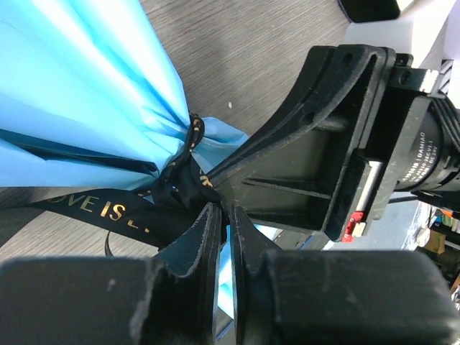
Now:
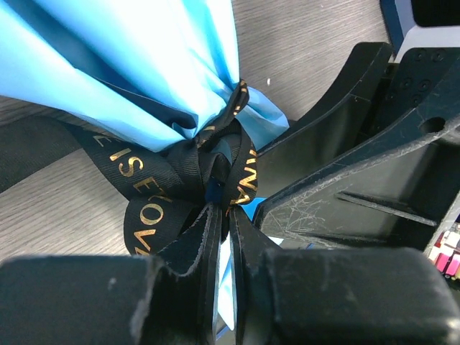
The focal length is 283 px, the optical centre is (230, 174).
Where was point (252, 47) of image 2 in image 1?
[207, 81]
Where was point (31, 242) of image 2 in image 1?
hidden
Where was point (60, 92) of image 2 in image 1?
[25, 179]
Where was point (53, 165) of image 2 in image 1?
[46, 213]
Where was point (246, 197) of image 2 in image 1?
hidden
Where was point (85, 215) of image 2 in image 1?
[80, 246]
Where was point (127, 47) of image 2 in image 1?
[71, 134]
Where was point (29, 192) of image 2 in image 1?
[31, 237]
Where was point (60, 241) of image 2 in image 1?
hidden
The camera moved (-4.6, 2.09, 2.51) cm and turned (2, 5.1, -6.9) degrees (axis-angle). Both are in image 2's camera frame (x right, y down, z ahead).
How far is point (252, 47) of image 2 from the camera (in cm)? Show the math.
In image 1: (207, 81)
Lens distortion: small
Corrected for the turn = (207, 81) rotated by (-2, -5.1, 6.9) degrees = (193, 87)
Disparity in x = 193 - 252 = -59 px
Pixels from centre = 193 - 230 = -37 px
Depth = (focal length × move right - pixels from centre × move ahead) / disparity = (283 × (-4.6) - (-37) × 2.51) / (-59) = (-1301.8 - (-92.87)) / (-59) = -1208.93 / (-59) = 20.5 cm
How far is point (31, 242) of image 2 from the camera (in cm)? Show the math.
In image 1: hidden, so can't triangulate
Estimated depth ≈ 14.9 cm
